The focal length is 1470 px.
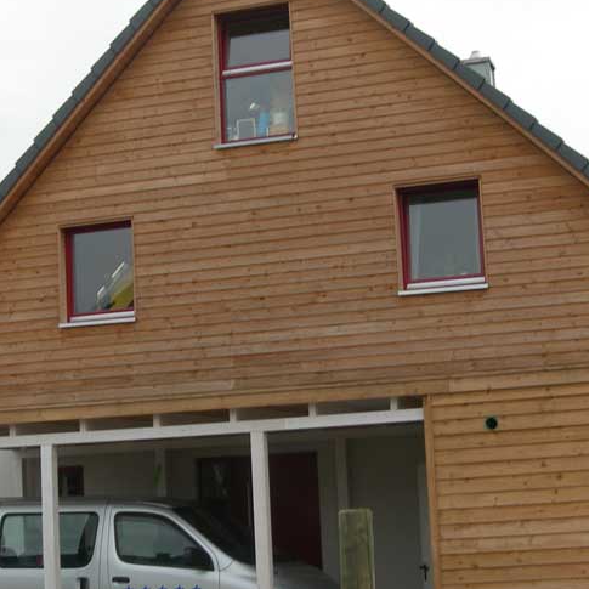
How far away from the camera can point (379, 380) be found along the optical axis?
14314 millimetres

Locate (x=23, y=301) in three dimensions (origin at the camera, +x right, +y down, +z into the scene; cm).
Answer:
(-315, 8, 1707)

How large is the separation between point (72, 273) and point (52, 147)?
4.86 ft

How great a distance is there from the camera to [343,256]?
52.0 ft

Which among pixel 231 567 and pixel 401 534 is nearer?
pixel 231 567

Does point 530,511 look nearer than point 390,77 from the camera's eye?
Yes

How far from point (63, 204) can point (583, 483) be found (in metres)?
7.13

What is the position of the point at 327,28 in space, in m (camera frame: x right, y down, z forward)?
(0.36, -2.95, 16.35)

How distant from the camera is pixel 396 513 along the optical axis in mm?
17241

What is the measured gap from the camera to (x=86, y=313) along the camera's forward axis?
17.0 metres

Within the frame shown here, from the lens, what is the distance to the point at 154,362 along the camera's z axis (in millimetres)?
16393

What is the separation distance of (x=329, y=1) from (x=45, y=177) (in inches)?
153

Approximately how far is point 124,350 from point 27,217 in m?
2.05

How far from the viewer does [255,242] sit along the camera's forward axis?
16225 mm

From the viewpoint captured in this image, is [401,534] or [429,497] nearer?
[429,497]

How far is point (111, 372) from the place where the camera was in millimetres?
16561

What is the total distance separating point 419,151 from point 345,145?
83cm

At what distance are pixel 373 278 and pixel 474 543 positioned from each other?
3.50 meters

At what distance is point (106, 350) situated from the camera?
54.5 feet

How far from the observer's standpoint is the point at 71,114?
16876 mm

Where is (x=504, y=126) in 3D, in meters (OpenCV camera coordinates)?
(2.21, -1.76, 15.48)
